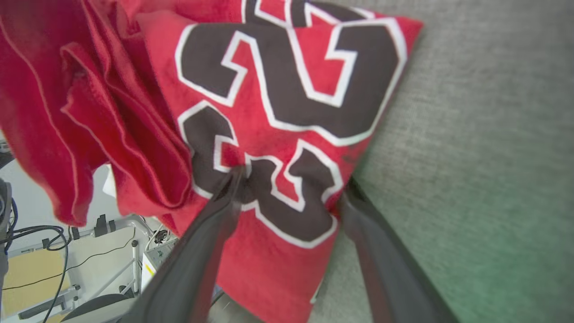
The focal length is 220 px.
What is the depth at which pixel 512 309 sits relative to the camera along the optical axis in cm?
6.0

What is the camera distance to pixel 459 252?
67 mm

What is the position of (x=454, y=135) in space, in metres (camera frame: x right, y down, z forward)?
(0.048, -0.006, 0.061)

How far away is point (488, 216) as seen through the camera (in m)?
0.060

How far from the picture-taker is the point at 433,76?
62 millimetres

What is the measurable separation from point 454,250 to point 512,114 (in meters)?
0.044

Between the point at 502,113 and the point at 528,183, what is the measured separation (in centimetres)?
1.9

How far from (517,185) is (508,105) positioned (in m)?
0.021

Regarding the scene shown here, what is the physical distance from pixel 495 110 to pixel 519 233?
3.4 cm

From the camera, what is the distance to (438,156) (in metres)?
0.065

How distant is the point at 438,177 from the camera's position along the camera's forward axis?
0.219 ft

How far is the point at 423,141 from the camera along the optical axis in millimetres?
67

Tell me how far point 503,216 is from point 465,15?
5.5 centimetres

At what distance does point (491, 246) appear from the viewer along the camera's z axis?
0.061 m

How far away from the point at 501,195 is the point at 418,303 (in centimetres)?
3.7

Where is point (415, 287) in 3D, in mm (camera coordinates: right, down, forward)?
(34, 35, 56)

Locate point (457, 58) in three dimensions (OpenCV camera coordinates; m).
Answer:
(0.046, -0.026, 0.057)

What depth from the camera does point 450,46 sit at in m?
0.057
